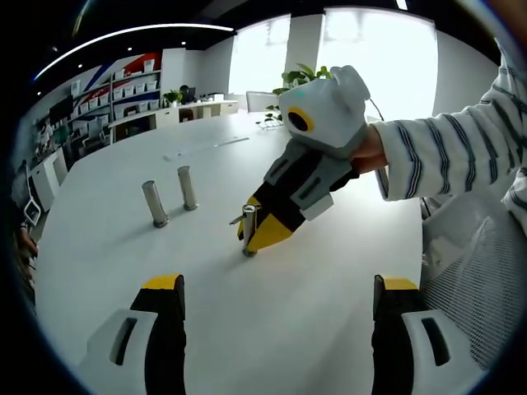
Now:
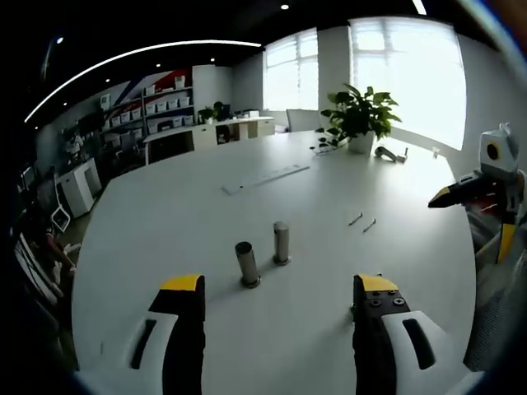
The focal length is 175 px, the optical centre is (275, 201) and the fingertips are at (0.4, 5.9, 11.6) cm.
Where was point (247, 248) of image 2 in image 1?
[151, 184]
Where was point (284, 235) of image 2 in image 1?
[185, 178]
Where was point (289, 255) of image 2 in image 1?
[196, 202]
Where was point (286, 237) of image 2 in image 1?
[188, 180]
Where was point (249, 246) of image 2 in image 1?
[153, 183]
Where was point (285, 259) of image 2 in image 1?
[192, 205]
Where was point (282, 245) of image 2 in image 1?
[187, 190]
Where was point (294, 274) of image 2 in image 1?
[199, 217]
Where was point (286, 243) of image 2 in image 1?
[189, 187]
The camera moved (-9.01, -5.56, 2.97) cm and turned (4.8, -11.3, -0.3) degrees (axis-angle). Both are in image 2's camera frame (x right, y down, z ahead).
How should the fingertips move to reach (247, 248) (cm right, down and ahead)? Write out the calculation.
Match in image 1: (151, 184)
Lens distortion: too large to triangulate
Estimated depth ~ 18.0 cm
Right of the camera ~ -3.0 cm
Down from the camera ~ 5.0 cm
Offset = (right, down, depth) - fingertips = (-3.0, 5.0, 18.0) - (0.4, 5.9, 11.6) = (-3.4, -0.9, 6.4) cm
Between the fingers? no
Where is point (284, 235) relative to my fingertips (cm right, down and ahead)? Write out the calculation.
Match in image 1: (185, 178)
Lens distortion: too large to triangulate
Estimated depth ~ 21.0 cm
Right of the camera = (x - centre x) * depth / focal length = (284 - 275) * 21.0 / 175 = 1.1 cm
Down from the camera = (y - centre y) * depth / focal length = (235 - 201) * 21.0 / 175 = 4.1 cm
Offset = (right, down, depth) - fingertips = (1.1, 4.1, 21.0) - (0.4, 5.9, 11.6) = (0.7, -1.8, 9.4) cm
Between the fingers? no
